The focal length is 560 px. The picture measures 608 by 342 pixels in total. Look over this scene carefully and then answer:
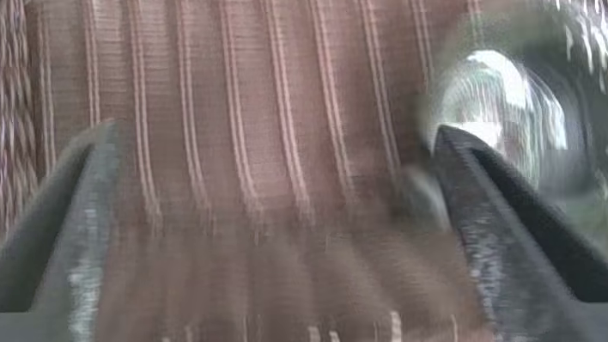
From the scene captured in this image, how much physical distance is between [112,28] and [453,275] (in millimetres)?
174

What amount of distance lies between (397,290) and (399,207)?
0.208 feet

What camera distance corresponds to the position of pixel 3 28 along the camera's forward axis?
0.727ft

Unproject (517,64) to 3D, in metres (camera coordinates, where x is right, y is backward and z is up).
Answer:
(0.089, -0.246, 0.045)

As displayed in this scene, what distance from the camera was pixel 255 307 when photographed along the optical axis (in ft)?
0.579

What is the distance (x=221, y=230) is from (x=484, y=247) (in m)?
0.141

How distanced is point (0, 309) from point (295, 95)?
0.586 feet

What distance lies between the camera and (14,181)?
218 millimetres

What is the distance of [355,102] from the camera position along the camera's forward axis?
0.807ft

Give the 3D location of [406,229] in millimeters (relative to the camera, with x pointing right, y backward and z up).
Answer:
(42, -242, -24)

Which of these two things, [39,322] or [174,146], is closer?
[39,322]

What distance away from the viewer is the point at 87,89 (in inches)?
9.27

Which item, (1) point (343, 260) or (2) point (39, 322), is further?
(1) point (343, 260)

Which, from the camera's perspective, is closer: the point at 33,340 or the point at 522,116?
the point at 33,340

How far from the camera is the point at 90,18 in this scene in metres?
0.238

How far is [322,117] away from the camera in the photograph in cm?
24.4

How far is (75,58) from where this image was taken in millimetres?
236
